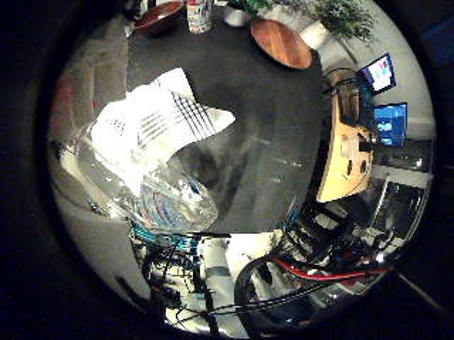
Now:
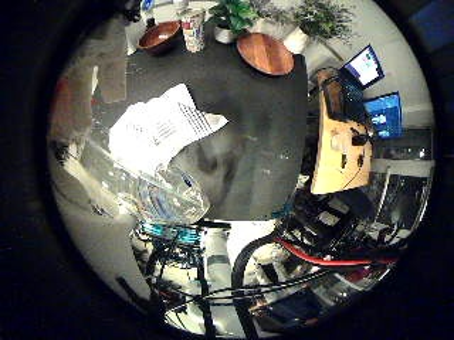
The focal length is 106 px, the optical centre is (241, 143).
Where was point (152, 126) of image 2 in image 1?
[140, 123]
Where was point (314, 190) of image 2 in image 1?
[321, 198]
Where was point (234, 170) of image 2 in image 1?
[240, 176]
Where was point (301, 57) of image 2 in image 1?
[316, 53]
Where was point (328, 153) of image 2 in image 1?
[337, 158]
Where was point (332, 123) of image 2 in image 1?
[343, 127]
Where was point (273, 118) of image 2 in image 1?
[286, 118]
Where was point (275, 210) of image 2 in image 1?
[281, 221]
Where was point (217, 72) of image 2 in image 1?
[224, 59]
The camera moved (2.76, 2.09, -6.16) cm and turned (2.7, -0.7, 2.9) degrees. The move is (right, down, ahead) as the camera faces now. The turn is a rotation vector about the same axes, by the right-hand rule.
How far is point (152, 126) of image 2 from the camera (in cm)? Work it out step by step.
In image 1: (140, 123)
Lens distortion: too large to triangulate
Depth ≈ 23.1 cm
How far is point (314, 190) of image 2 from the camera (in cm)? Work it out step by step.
In image 1: (321, 198)
Lens distortion: too large to triangulate
Depth ≈ 44.7 cm
